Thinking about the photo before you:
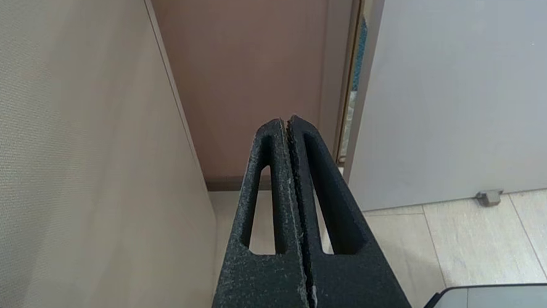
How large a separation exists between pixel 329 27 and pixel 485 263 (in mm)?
565

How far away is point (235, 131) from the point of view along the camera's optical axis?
80.8 centimetres

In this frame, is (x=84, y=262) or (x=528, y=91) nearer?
(x=84, y=262)

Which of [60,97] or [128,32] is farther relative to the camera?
[128,32]

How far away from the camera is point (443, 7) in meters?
0.52

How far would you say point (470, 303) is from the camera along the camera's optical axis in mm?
555

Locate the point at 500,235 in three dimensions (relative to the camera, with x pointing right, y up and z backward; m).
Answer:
(0.465, -0.167, -0.847)

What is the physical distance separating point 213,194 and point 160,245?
0.45m

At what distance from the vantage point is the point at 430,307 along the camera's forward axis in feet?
1.81

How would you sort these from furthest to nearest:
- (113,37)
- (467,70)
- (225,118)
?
1. (225,118)
2. (467,70)
3. (113,37)

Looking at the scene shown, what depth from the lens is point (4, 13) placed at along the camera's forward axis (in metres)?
0.21

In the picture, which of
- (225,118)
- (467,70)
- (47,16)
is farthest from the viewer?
(225,118)

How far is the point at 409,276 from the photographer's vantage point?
2.656ft

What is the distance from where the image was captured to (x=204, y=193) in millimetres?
764

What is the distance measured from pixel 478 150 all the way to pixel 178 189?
1.831ft

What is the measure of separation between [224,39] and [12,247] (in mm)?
495

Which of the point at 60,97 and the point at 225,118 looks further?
the point at 225,118

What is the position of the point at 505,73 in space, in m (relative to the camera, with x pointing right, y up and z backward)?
(0.349, 0.122, -0.620)

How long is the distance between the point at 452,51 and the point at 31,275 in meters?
0.57

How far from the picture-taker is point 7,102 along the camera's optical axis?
212 mm

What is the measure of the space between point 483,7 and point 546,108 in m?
0.28

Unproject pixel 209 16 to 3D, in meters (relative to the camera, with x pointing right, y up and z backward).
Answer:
(-0.100, 0.211, -0.606)

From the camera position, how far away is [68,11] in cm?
28.1
